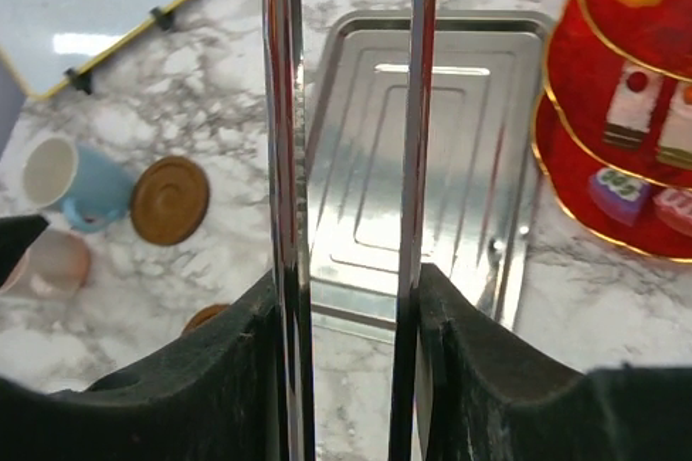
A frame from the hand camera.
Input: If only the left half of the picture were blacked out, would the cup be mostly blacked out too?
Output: Yes
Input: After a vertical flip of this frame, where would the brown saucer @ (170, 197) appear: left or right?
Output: Left
